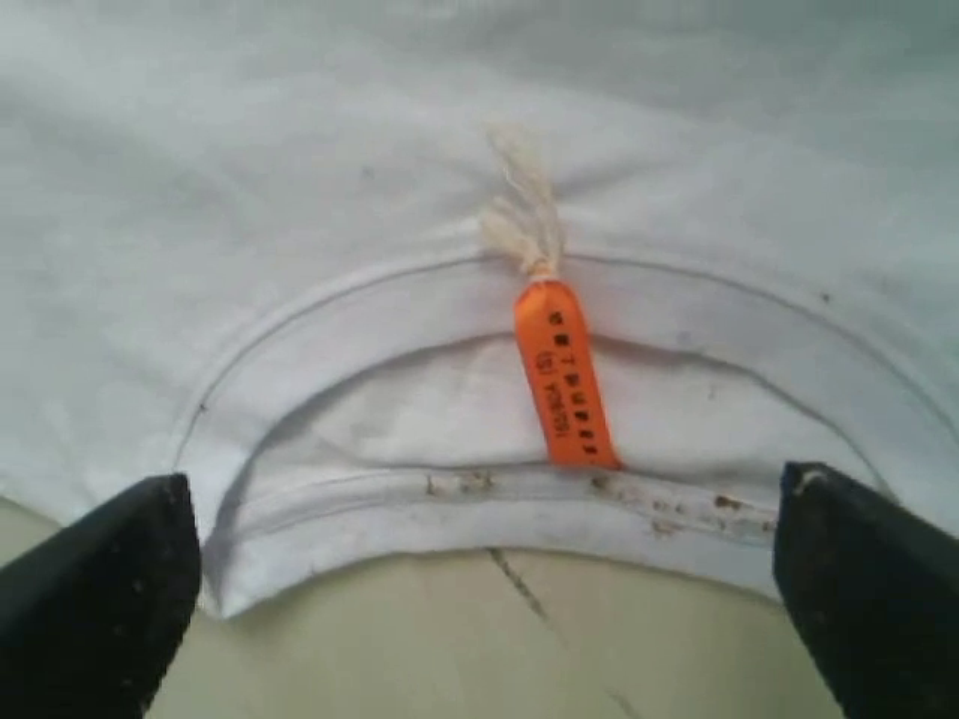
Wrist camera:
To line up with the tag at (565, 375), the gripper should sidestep right.
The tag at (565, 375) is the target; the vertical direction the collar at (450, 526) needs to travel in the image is up.
